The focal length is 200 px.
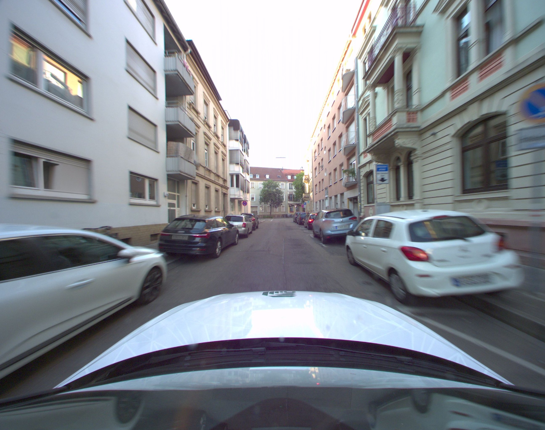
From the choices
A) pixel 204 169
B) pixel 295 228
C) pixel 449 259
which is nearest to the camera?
pixel 449 259

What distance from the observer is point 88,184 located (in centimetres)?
669

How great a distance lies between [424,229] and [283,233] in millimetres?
11373

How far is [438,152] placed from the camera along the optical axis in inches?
292

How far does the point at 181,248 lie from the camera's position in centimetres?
632

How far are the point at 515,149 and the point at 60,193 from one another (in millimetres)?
10173

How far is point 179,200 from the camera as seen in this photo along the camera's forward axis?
42.8 ft

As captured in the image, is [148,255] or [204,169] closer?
[148,255]

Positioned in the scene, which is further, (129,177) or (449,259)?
(129,177)

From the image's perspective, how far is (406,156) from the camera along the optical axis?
951 centimetres

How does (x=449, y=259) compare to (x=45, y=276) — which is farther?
(x=449, y=259)

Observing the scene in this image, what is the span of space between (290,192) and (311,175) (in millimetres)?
31096

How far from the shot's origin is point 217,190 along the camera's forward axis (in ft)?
65.1

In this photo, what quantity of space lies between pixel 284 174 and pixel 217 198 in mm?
53372

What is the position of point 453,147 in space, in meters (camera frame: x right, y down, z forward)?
(5.95, -2.19, 6.86)

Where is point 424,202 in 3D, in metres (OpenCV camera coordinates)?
(5.95, -0.44, 8.20)

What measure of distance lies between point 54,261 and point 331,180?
22541 millimetres

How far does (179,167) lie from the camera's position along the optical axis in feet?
36.1

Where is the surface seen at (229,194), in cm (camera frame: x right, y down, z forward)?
(-555, -225, 2435)

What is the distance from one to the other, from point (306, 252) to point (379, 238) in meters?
3.85

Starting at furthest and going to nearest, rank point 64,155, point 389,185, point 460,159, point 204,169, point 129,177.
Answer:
point 204,169 > point 389,185 > point 129,177 > point 460,159 > point 64,155

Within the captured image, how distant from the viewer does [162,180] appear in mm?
10708

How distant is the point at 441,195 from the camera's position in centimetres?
735
